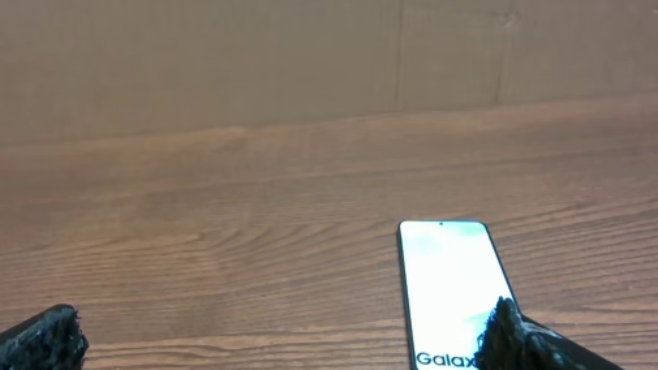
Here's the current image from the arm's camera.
Hey, is the phone located at column 455, row 283 within 20 inches of your fingertips right now?
Answer:
Yes
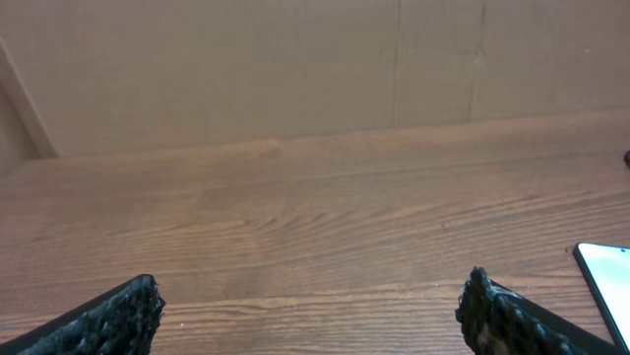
Hey, is the phone located at column 602, row 259 within 6.6 inches of your fingertips right now?
Answer:
No
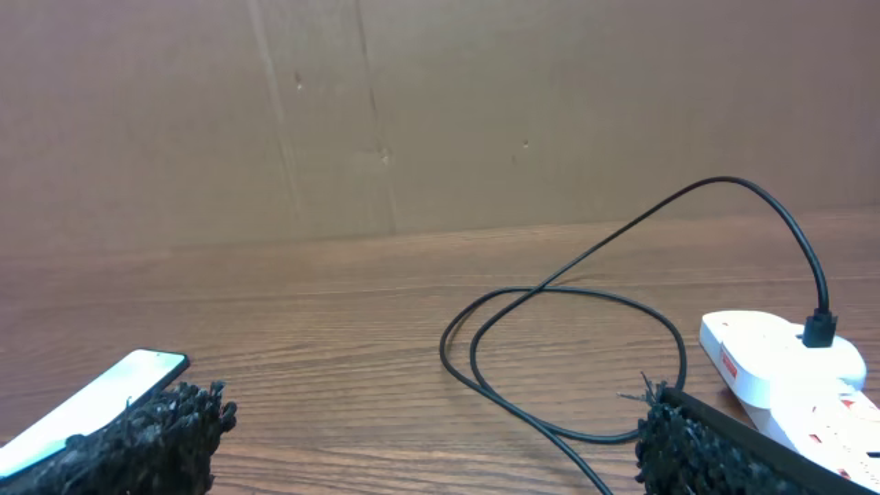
Hey, is the connector located at column 820, row 327 within 26 inches of your fingertips right now?
Answer:
Yes
